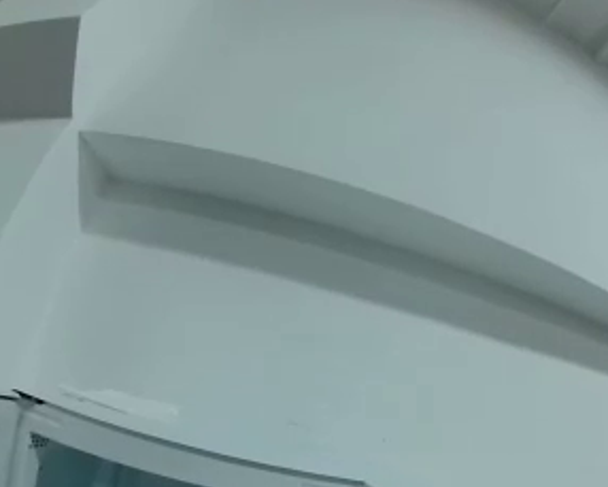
**Question:** How far off is the spot at pixel (x=328, y=84) from whoever took this picture? No need to be exact.
**Answer:** 77 centimeters

**Question:** What's the as-the-crow-flies distance from the spot at pixel (x=483, y=173) to the spot at pixel (x=419, y=183)? No need to be exact.
**Answer:** 18 centimeters

**Question:** What's the range from the camera to the spot at pixel (x=483, y=173)? No need to be exact.
**Answer:** 69 centimeters

